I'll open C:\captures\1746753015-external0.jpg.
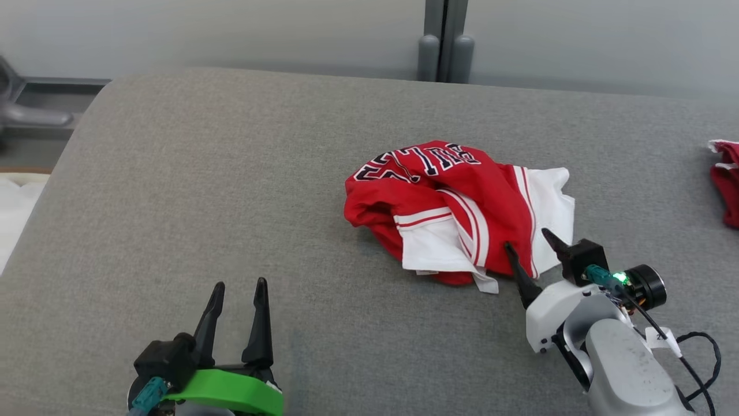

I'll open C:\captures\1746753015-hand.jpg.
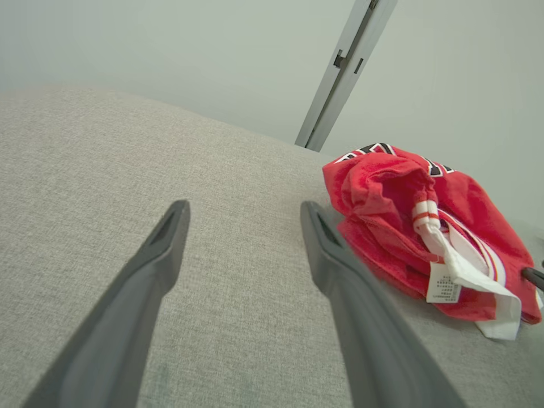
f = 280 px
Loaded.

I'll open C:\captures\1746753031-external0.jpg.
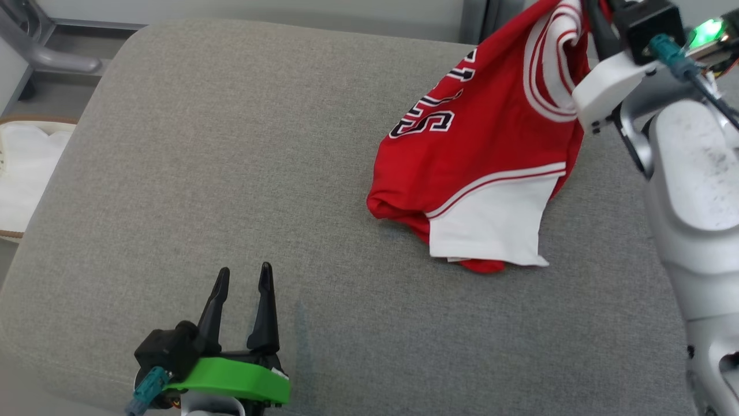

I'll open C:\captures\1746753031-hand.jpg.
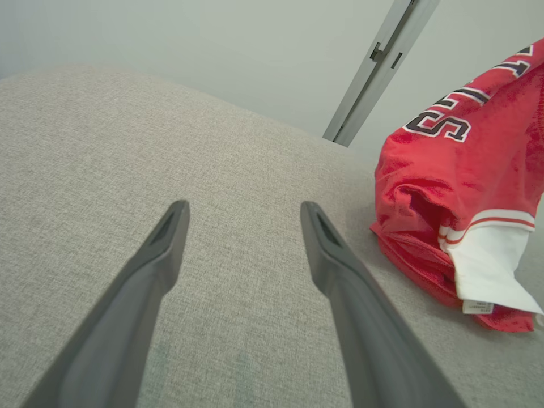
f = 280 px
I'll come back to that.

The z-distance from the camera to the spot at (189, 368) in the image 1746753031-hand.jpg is 14.9cm.
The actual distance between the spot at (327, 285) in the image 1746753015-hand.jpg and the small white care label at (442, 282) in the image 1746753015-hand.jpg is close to 18.9cm.
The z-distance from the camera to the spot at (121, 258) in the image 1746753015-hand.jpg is 18.6cm.
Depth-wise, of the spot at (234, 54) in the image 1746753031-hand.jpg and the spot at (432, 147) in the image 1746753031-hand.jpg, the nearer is the spot at (432, 147) in the image 1746753031-hand.jpg.
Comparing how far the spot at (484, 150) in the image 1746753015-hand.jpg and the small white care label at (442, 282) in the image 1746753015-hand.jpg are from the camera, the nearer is the small white care label at (442, 282) in the image 1746753015-hand.jpg.
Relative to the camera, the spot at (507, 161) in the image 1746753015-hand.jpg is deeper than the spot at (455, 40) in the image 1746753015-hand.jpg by 18.7cm.
